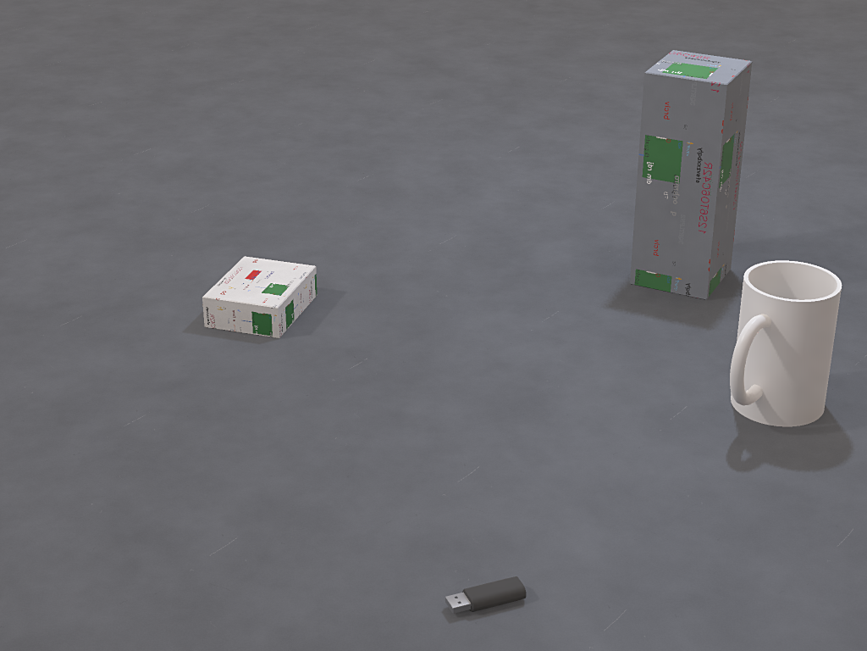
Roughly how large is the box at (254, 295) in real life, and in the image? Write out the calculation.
Actual span: about 8.6 cm
Edge pixels: (209, 290), (309, 303)
Apparent span = sqrt((309 - 209)^2 + (303 - 290)^2) = 101 px
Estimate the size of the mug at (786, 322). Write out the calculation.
Actual span: about 12.2 cm
Edge pixels: (772, 424), (795, 261)
Apparent span = sqrt((795 - 772)^2 + (424 - 261)^2) = 165 px
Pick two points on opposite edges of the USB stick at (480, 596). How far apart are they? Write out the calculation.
Actual span: about 4.8 cm
Edge pixels: (448, 605), (523, 586)
Apparent span = sqrt((523 - 448)^2 + (605 - 586)^2) = 77 px
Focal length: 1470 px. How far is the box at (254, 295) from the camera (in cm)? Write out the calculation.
Depth = focal length * actual span / apparent span = 1470 * 8.6 / 101 = 125.2 cm
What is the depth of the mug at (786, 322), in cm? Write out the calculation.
Depth = focal length * actual span / apparent span = 1470 * 12.2 / 165 = 108.7 cm
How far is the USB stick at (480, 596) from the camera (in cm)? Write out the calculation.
Depth = focal length * actual span / apparent span = 1470 * 4.8 / 77 = 91.6 cm
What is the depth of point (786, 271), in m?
1.090
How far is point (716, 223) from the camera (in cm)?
123.6
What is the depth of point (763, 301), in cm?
104.0
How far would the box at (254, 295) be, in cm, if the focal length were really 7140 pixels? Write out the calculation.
Depth = focal length * actual span / apparent span = 7140 * 8.6 / 101 = 608.0 cm
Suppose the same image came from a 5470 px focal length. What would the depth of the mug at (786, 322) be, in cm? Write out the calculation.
Depth = focal length * actual span / apparent span = 5470 * 12.2 / 165 = 404.4 cm
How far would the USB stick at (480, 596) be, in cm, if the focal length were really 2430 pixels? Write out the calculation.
Depth = focal length * actual span / apparent span = 2430 * 4.8 / 77 = 151.5 cm
